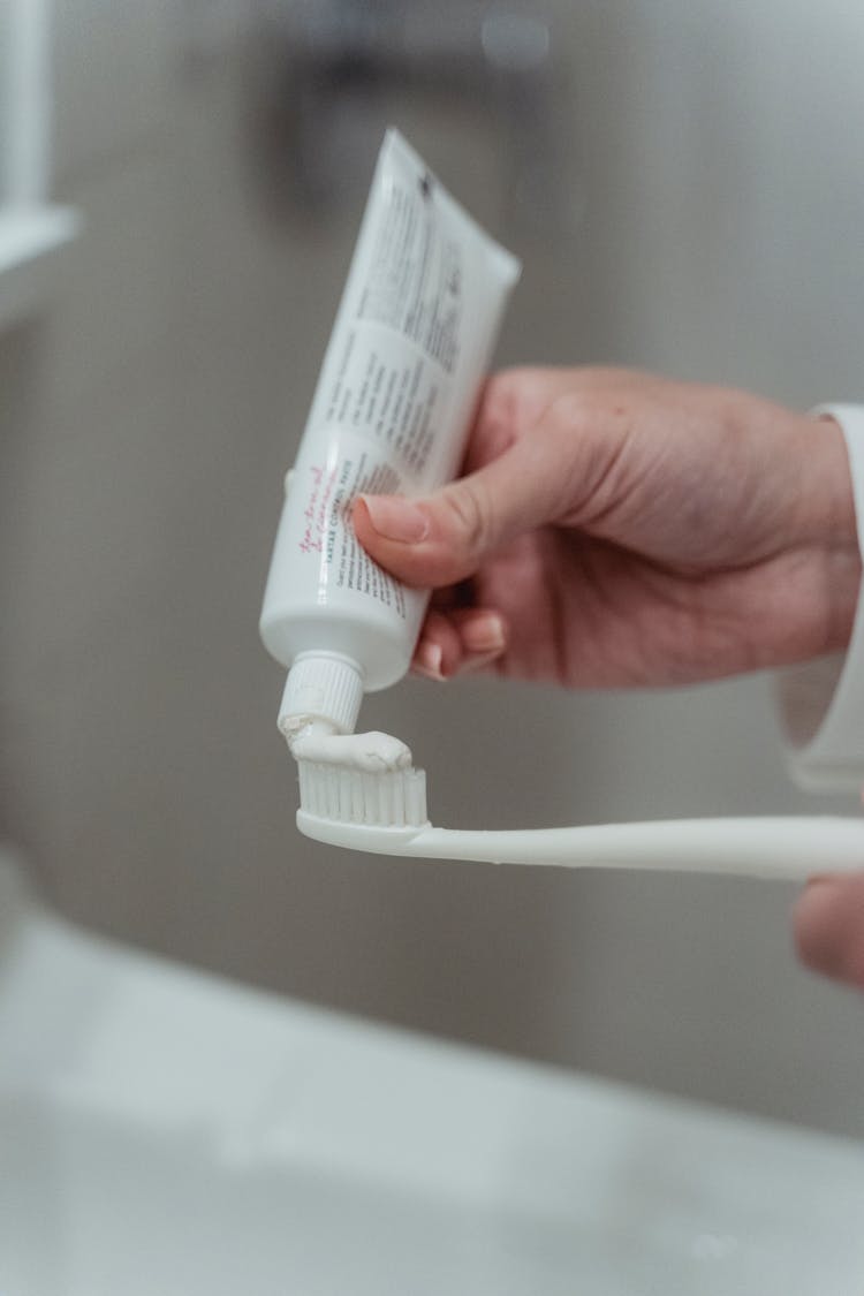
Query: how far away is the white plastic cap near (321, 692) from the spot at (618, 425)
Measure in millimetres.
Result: About 126 mm.
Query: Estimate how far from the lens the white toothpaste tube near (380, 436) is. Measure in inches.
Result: About 17.3 in.
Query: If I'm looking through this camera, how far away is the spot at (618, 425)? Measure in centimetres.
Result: About 48.5 cm.
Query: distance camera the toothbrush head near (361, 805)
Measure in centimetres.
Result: About 39.1 cm.
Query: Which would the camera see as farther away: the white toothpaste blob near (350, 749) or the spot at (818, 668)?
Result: The spot at (818, 668).
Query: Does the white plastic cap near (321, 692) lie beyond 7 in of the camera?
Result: Yes.
